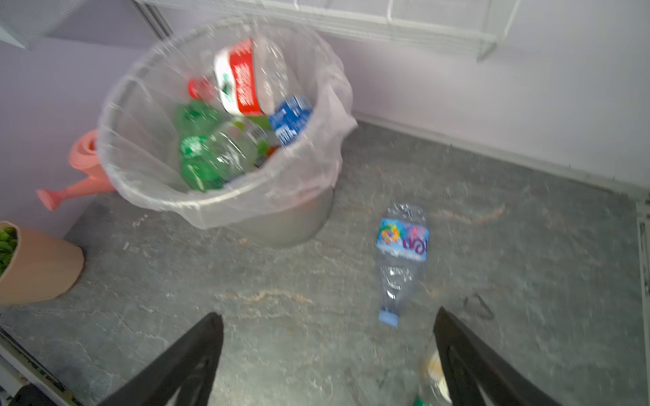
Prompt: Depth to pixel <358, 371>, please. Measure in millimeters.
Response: It's 376 mm away.

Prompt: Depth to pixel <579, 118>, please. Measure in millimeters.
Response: It's 379 mm away.

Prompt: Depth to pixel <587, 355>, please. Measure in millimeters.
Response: It's 356 mm away.

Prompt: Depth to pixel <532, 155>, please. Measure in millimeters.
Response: It's 479 mm away.

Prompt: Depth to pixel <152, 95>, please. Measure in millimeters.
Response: It's 296 mm away.

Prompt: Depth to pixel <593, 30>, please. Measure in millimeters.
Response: It's 292 mm away.

